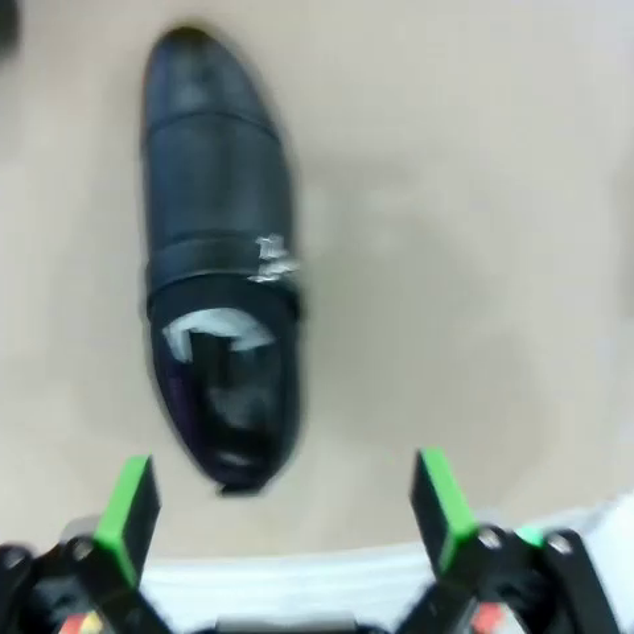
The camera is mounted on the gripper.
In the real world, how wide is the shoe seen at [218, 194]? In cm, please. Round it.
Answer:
roughly 7 cm
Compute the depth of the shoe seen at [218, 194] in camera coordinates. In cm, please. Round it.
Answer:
Around 23 cm.
